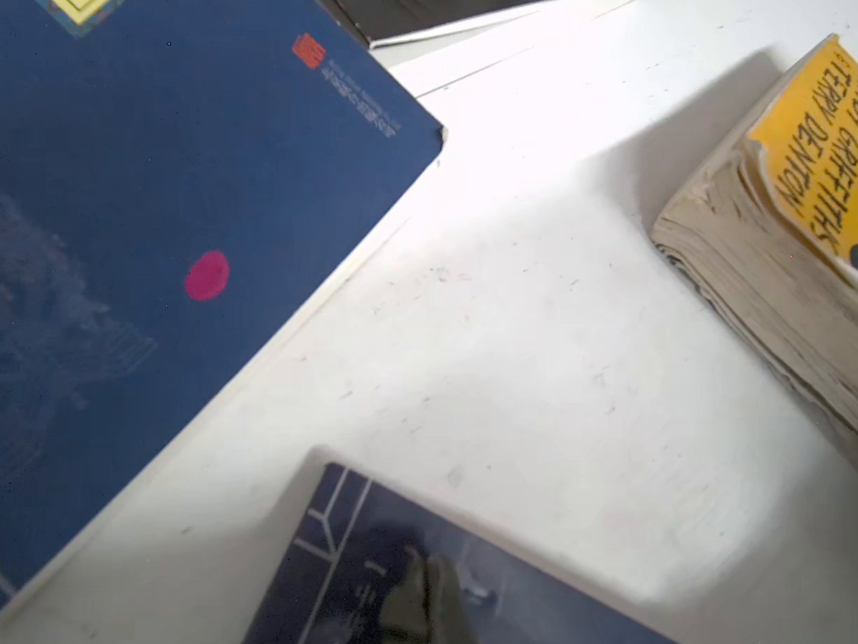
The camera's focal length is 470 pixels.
<question>Pushing it toward the image centre, which direction does the blue book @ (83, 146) go: right or left?</question>
<answer>right</answer>
<question>From the camera's perspective, should a hand pushing the blue book sideways toward the gripper start on its left or right side?</question>
<answer>left</answer>
